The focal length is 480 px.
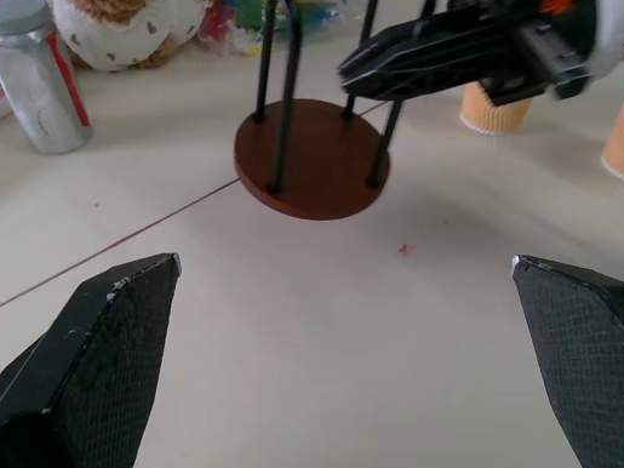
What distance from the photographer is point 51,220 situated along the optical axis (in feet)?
1.045

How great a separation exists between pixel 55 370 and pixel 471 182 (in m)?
0.347

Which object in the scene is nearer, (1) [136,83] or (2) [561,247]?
(2) [561,247]

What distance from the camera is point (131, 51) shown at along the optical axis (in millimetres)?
408

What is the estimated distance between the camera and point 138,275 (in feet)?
0.259

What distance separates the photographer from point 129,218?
0.322 meters

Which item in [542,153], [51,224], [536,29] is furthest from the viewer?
[542,153]

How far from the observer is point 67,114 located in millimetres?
350

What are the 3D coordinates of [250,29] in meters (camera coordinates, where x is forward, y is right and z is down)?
(0.484, -0.063, -0.208)

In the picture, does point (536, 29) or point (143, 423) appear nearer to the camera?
point (143, 423)

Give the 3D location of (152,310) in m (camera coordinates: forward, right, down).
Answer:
(0.084, -0.028, 0.014)

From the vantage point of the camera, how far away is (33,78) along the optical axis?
322mm

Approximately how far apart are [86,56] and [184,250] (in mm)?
222

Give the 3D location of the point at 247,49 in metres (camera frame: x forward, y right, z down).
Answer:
(0.472, -0.064, -0.183)

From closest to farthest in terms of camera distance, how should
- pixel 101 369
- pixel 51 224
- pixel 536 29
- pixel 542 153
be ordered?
pixel 101 369
pixel 536 29
pixel 51 224
pixel 542 153

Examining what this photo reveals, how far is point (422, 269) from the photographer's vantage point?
0.300 metres

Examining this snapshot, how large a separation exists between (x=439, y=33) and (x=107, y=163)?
26.2cm

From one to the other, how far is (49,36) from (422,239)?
0.934 ft

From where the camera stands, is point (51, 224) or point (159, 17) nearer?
point (51, 224)

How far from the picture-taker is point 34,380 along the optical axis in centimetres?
5.8

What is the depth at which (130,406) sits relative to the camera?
0.074 metres

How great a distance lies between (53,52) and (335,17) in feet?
0.982
